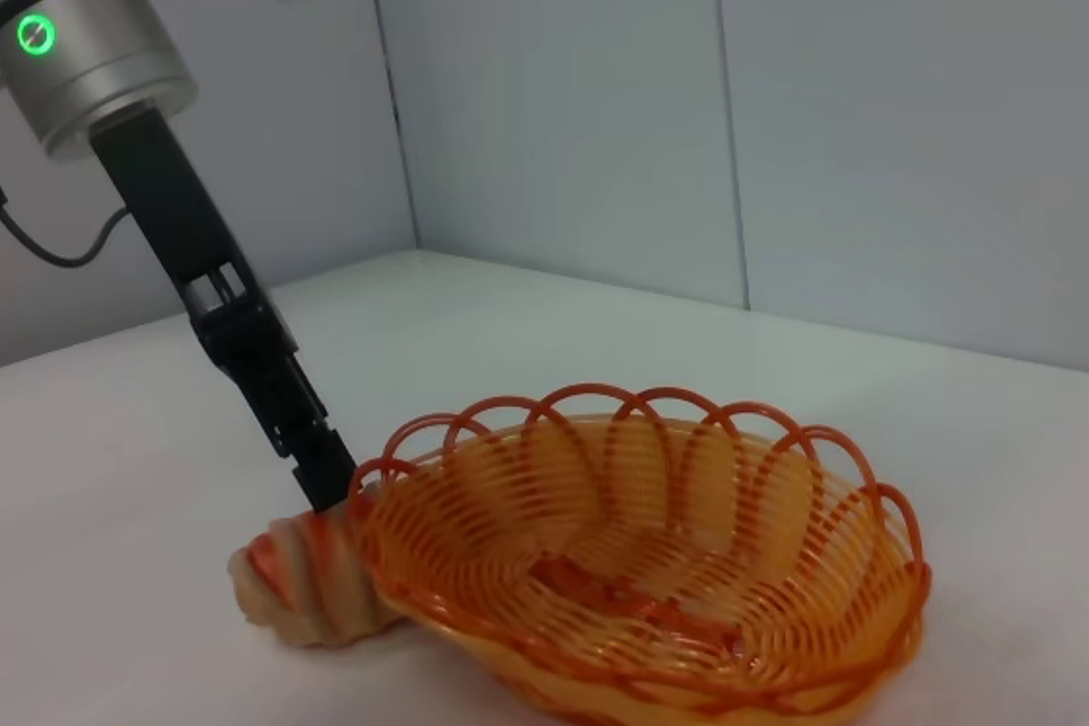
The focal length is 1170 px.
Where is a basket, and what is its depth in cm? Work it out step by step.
Pixel: (656, 575)
Opposite edges: (362, 547), (931, 575)
Span in pixels = sqrt((931 - 362)^2 + (575 - 547)^2) = 570 px
Real span: about 17.4 cm
Depth = focal length * real span / span in pixels = 1170 * 17.4 / 570 = 35.7 cm
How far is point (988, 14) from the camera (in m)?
0.528
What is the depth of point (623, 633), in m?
0.365
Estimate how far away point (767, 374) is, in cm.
60.3
